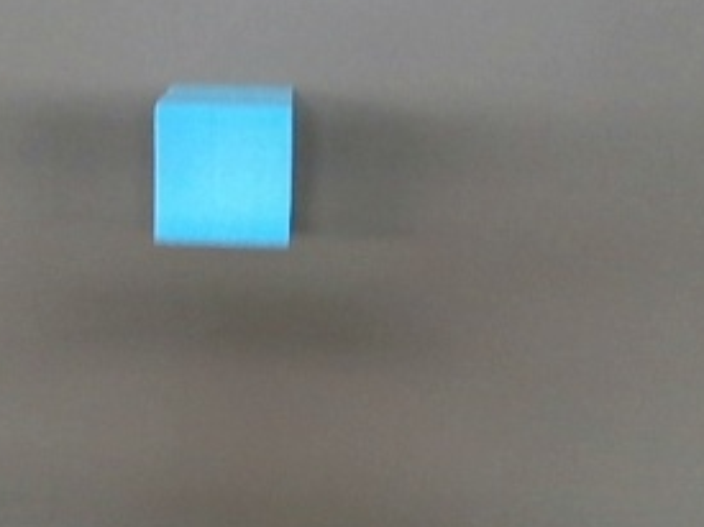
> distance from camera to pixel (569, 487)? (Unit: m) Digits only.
0.538
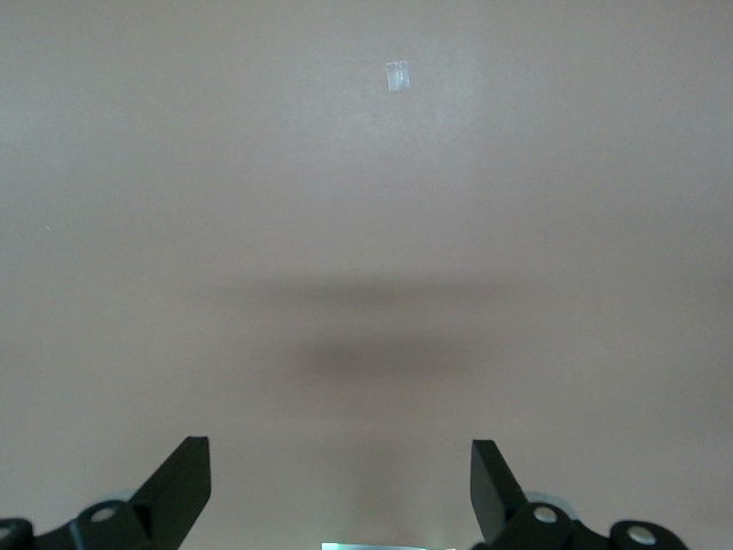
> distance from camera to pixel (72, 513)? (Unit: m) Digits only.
0.640
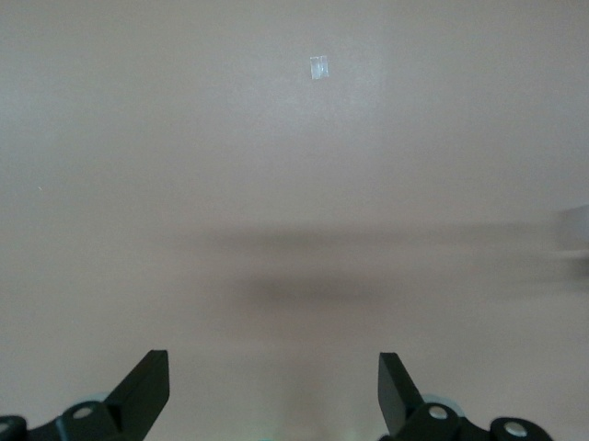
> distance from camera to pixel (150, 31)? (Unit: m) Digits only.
0.501
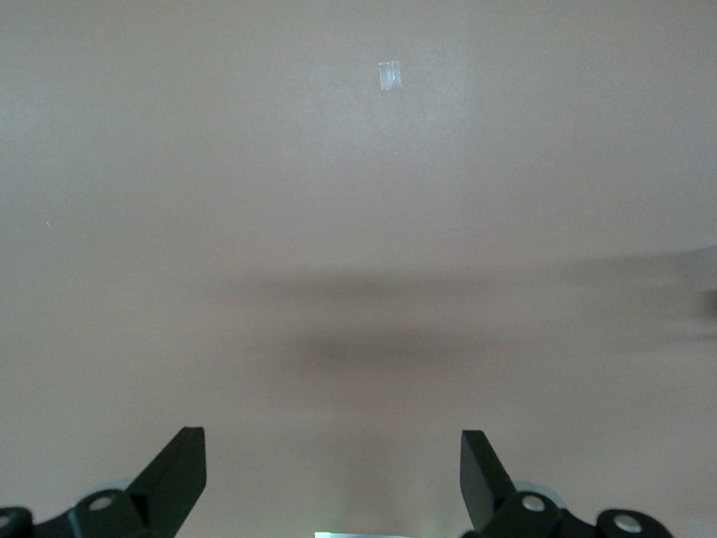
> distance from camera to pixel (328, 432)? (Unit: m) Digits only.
0.595
